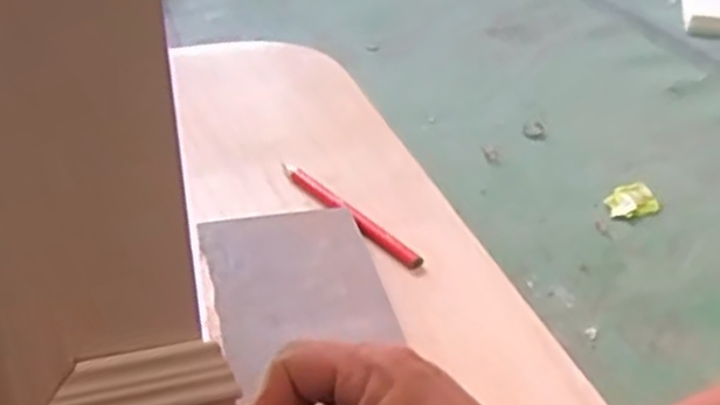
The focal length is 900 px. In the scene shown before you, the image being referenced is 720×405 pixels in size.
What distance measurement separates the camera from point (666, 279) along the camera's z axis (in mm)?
854

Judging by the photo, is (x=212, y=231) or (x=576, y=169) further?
(x=576, y=169)

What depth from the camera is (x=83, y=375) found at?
1.010ft

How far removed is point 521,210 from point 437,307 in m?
0.471

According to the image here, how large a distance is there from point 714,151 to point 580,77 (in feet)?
0.810

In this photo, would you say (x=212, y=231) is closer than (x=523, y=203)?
Yes

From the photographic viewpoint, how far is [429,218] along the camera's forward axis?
0.611 m

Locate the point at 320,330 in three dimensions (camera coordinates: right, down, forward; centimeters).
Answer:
(-2.1, 6.8, 47.3)

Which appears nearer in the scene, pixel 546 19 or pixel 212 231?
pixel 212 231

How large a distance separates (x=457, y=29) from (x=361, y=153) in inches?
33.98

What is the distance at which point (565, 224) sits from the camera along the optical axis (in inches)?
36.56

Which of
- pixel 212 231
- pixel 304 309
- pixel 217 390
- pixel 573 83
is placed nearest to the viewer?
pixel 217 390

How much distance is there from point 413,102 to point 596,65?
0.309 m

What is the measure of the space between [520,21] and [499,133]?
48.9 centimetres

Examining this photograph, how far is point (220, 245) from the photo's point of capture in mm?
536

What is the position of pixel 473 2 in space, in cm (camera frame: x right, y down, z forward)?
(20.5, -36.0, 162.7)

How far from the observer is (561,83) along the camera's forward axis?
1.277 metres

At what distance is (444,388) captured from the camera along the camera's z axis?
32.7 cm

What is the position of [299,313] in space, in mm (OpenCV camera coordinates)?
(-33, 60, 486)

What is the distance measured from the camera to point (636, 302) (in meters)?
0.817

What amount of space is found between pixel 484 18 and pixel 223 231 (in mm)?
1098

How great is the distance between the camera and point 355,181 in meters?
0.648

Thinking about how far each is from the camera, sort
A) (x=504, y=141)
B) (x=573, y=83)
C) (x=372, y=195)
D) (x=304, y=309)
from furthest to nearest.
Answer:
(x=573, y=83) > (x=504, y=141) > (x=372, y=195) > (x=304, y=309)
